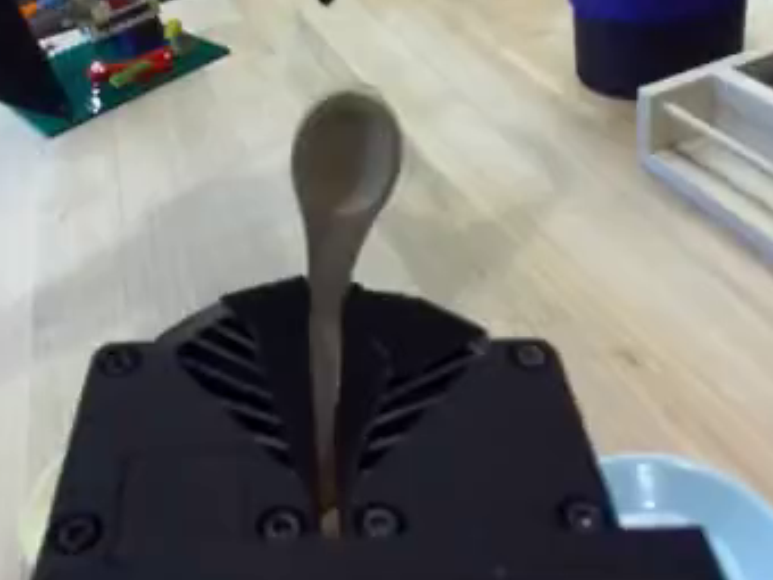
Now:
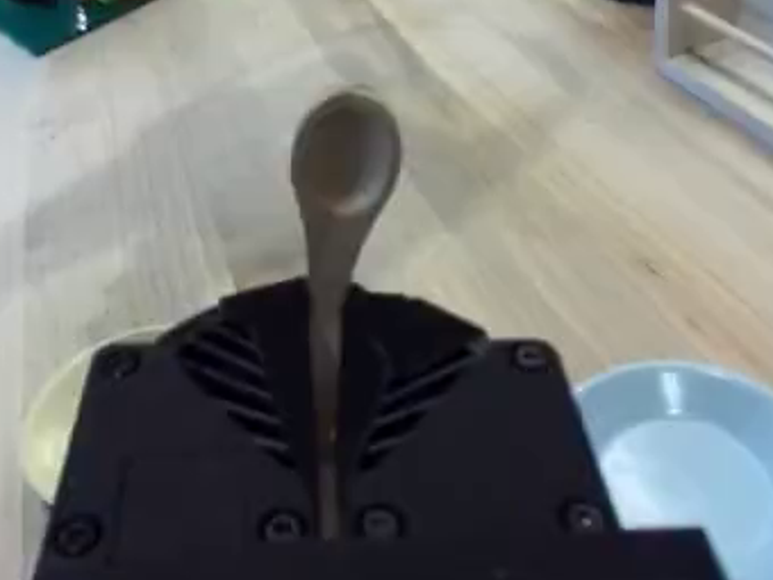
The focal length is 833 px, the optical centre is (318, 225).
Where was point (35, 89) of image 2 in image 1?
[46, 170]
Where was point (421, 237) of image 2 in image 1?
hidden
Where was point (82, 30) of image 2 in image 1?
[95, 113]
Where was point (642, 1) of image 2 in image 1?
[628, 96]
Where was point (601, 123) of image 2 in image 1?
[587, 215]
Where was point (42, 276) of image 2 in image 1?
[48, 355]
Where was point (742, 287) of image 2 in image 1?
[719, 380]
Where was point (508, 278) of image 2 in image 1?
hidden
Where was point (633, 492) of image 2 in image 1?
out of view
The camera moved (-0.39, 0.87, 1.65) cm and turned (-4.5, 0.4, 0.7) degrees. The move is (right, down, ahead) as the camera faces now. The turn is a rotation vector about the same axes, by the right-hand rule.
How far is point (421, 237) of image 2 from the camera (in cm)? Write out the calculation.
Match in image 1: hidden, so can't triangulate
Depth ≈ 34.5 cm
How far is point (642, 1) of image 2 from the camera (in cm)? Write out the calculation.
Match in image 1: (628, 96)
Lens distortion: small
With the camera's turn undone = (628, 96) rotated by (4.5, -0.4, -0.7) degrees = (624, 25)
Shift in y = 25 - 1 = 24 px
Pixels from centre = 25 - 225 = -200 px
Depth = (focal length · move down - pixels from centre · move ahead) / shift = (833 · 0.87 - (-200) · 1.65) / 24 = (724.71 - (-330)) / 24 = 1054.71 / 24 = 43.9 cm
